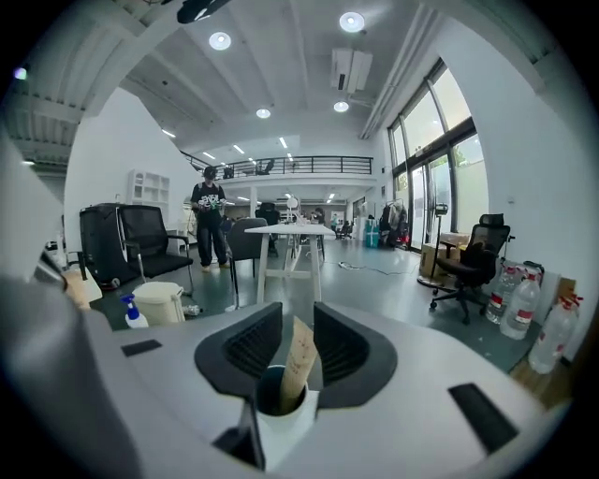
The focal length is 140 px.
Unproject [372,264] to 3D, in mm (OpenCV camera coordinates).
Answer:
(1382, 538, 2448)

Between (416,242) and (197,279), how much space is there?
465.8 cm

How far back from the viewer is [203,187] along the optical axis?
6.035ft

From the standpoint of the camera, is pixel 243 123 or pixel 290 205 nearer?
pixel 290 205

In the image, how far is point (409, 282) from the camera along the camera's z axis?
1.609 meters

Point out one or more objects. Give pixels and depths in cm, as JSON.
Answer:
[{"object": "tan paper-wrapped toothbrush", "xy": [298, 361], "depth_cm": 13.3}]

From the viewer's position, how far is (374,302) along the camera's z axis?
4.073 feet

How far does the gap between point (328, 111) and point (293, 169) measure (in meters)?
2.824

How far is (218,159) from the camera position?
6.211 m

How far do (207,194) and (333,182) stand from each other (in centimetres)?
457.1

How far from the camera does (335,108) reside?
12.332ft

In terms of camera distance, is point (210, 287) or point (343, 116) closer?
point (210, 287)

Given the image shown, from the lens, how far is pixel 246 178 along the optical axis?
18.445 ft

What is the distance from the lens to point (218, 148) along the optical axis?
559.0 centimetres

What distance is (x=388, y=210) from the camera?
3.715m

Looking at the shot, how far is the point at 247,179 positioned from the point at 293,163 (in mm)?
2089

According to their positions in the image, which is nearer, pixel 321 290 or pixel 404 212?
pixel 321 290

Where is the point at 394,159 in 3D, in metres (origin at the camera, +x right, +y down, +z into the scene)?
(3.236, -2.596, 3.925)
